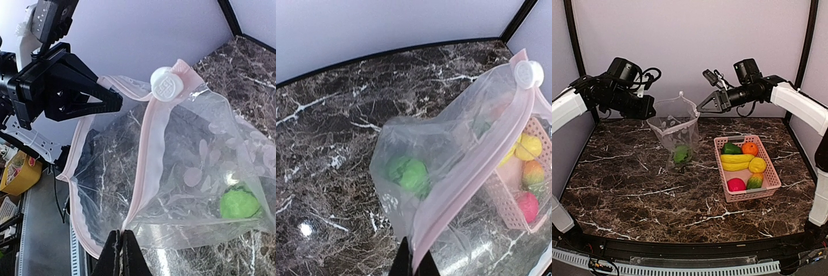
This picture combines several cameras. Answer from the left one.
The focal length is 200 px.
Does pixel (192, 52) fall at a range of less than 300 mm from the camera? No
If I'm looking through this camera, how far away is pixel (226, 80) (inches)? About 20.8 in from the camera.
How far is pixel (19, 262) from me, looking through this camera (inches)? Its depth is about 24.5 in.
